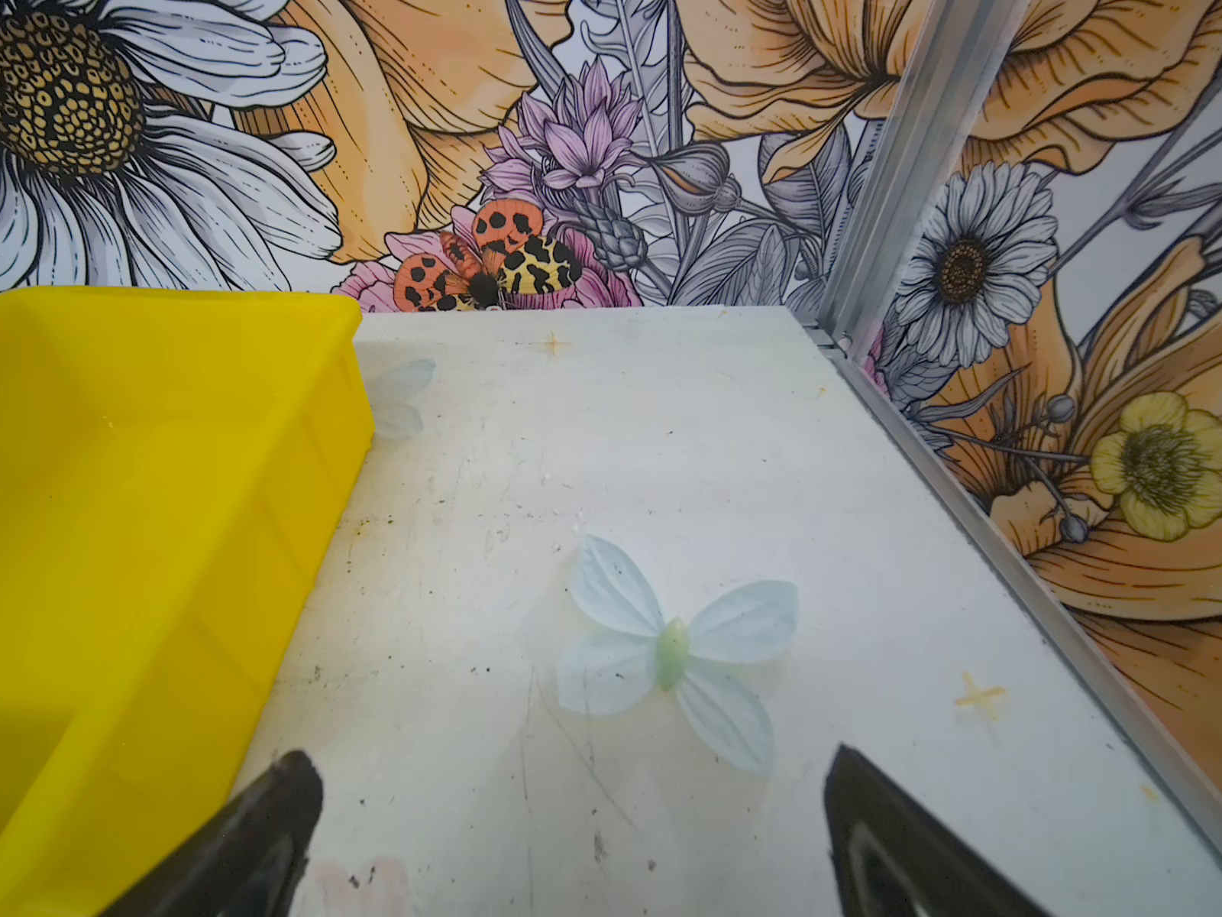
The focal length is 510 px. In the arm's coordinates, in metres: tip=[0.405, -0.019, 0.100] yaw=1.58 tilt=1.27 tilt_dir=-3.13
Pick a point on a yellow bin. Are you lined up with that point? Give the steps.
Yellow bin: pixel (107, 453)
Where the gripper would land if lowered vertically: (560, 887)
Gap right in the image ≈ -0.249 m
Gap up in the image ≈ 0.180 m
Image right, in the arm's axes = (cos(yaw), sin(yaw)) = (cos(1.58), sin(1.58)) = (-0.009, 1.000)
Image up, in the arm's axes = (-sin(yaw), cos(yaw)) = (-1.000, -0.009)
Move = gap right × image right + gap up × image up = -0.249 × (-0.009, 1.000) + 0.180 × (-1.000, -0.009) = (-0.178, -0.251) m
Target = tip + move = (0.405, -0.019) + (-0.178, -0.251) = (0.227, -0.270) m
Distance to move = √((-0.178)² + (-0.251)²) = 0.308 m
Lined up (within 0.02 m)? 0.308 ≥ 0.02, so no
